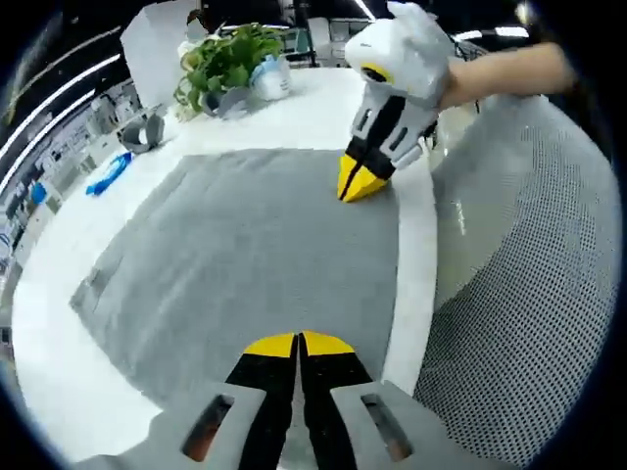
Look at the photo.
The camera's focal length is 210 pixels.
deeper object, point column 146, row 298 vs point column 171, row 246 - point column 171, row 246
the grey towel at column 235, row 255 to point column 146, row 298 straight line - 108 mm
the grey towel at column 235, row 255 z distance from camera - 188 mm
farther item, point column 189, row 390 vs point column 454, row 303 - point column 454, row 303
